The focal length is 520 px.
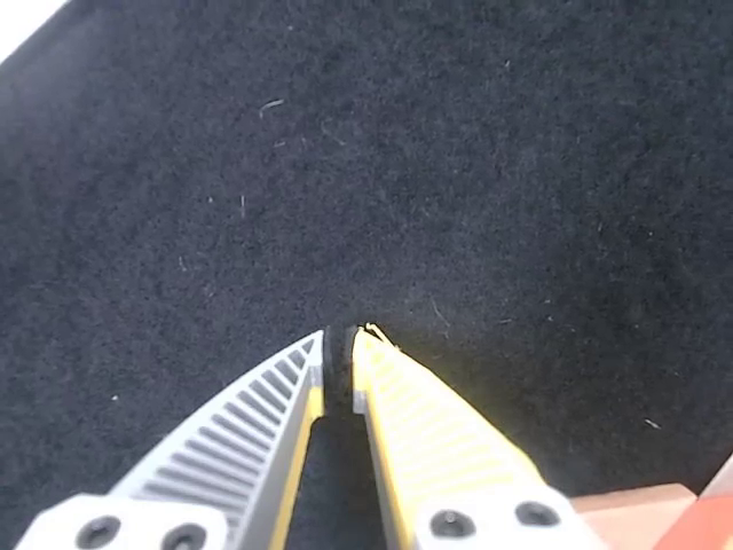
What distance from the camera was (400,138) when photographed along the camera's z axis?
13.2 cm

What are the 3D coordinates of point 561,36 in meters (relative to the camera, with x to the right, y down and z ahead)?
(0.053, -0.059, 0.133)

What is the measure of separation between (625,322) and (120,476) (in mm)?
138

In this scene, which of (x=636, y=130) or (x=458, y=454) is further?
(x=636, y=130)

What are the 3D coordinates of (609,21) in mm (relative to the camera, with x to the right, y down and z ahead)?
(66, -63, 134)

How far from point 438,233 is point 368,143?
29 mm

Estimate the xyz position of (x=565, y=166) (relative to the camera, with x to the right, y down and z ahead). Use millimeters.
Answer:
(55, -26, 136)

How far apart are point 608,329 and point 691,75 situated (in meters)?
0.070

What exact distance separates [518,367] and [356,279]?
4.9 cm

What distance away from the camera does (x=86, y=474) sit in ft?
0.436

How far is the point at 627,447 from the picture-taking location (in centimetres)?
14.2

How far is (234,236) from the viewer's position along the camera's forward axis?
0.431 feet

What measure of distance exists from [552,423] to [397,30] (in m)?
0.110

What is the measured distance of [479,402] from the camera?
0.454 feet

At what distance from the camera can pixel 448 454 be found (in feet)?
0.292

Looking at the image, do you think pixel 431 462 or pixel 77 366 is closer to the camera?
pixel 431 462

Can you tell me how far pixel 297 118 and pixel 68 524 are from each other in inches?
3.82

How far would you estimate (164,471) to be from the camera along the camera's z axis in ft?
0.274

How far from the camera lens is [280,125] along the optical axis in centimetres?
13.0

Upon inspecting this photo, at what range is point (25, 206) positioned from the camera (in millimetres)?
128

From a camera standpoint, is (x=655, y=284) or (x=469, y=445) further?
(x=655, y=284)
